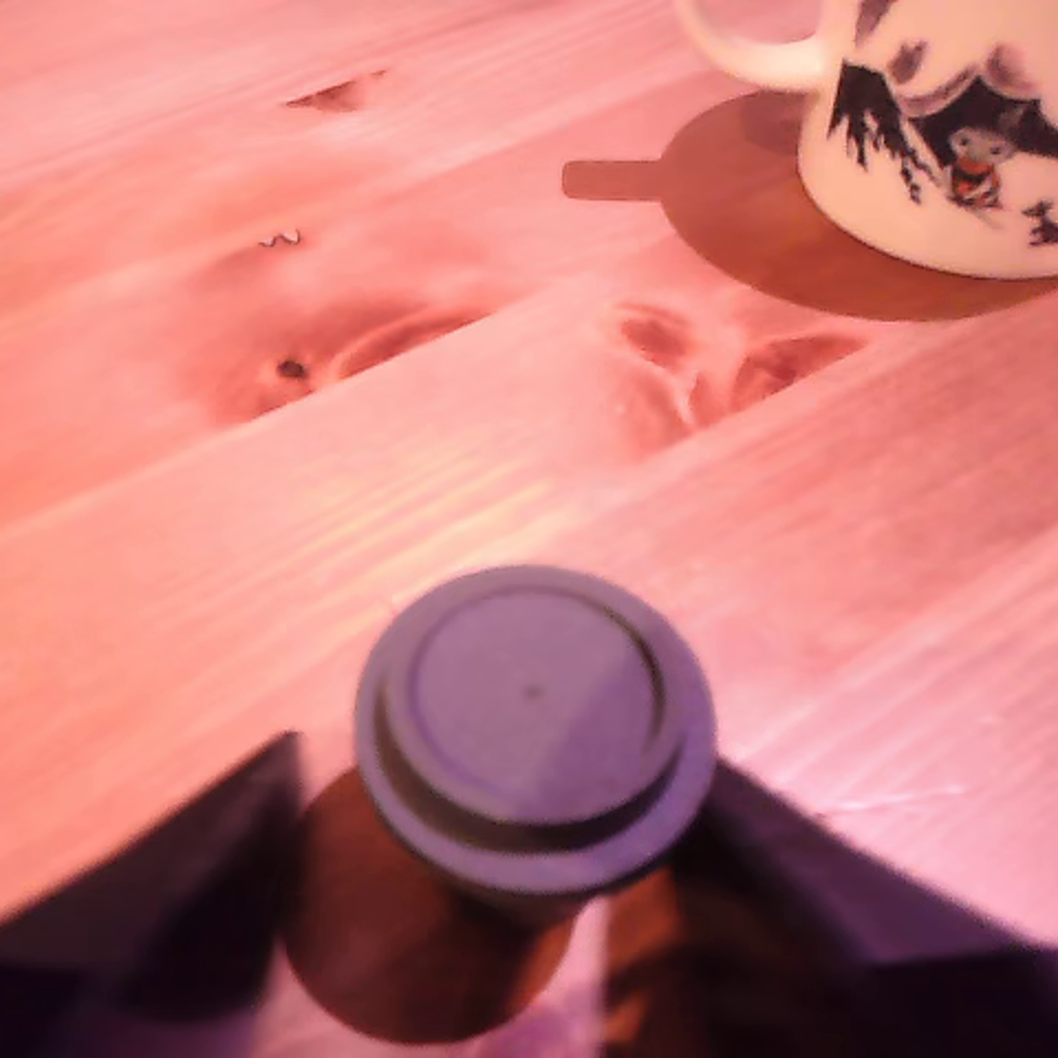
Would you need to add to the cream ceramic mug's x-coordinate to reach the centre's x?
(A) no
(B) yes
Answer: A
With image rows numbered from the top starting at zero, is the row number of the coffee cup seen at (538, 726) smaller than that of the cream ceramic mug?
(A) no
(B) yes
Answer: A
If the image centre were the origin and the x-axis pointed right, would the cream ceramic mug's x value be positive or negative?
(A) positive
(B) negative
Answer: A
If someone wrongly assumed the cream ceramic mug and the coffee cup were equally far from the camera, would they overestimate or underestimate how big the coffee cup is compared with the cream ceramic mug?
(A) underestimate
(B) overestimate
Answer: B
